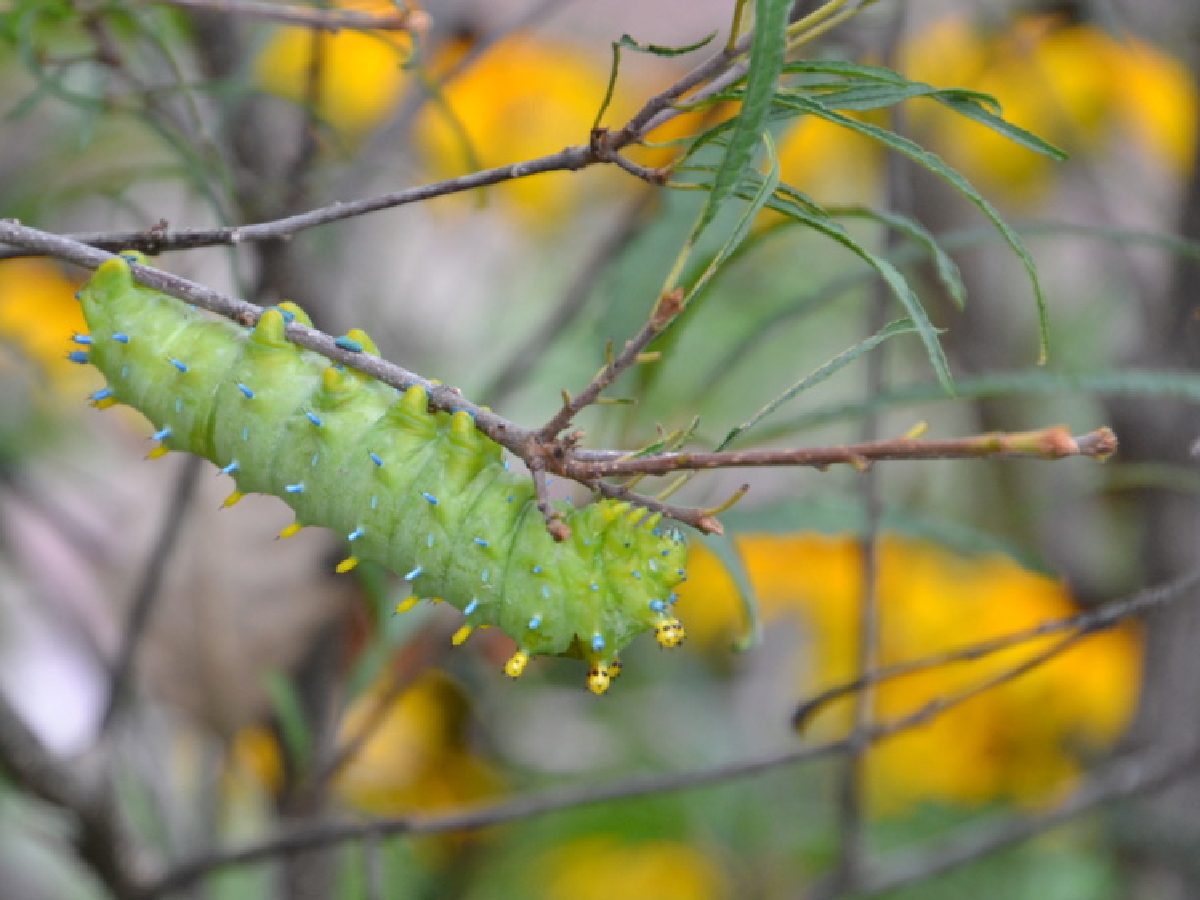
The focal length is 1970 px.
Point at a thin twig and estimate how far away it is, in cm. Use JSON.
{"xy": [484, 815], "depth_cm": 35.3}
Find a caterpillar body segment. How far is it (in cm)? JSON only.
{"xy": [386, 476], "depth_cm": 28.7}
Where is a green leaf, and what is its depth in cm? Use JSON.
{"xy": [949, 181], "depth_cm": 25.8}
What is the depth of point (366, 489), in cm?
29.0
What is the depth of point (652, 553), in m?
0.285
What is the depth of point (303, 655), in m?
0.491
